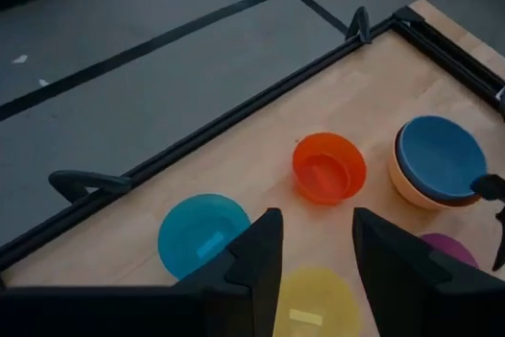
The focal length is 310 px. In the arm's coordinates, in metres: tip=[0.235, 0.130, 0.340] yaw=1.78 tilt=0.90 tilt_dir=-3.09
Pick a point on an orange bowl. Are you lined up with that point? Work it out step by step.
Orange bowl: pixel (329, 166)
Going straight down, the gripper lands at: (249, 316)
Gap right in the picture ≈ 0.120 m
Gap up in the picture ≈ 0.237 m
Picture right, in the arm's axes = (cos(yaw), sin(yaw)) = (cos(1.78), sin(1.78)) = (-0.208, 0.978)
Picture up, in the arm's axes = (-sin(yaw), cos(yaw)) = (-0.978, -0.208)
Move = gap right · picture right + gap up · picture up = 0.120 · (-0.208, 0.978) + 0.237 · (-0.978, -0.208) = (-0.257, 0.068) m
Goal = tip + move = (0.235, 0.130) + (-0.257, 0.068) = (-0.022, 0.198) m
Length of the move = √((-0.257)² + 0.068²) = 0.266 m
Lined up (within 0.02 m)? 0.266 ≥ 0.02, so no
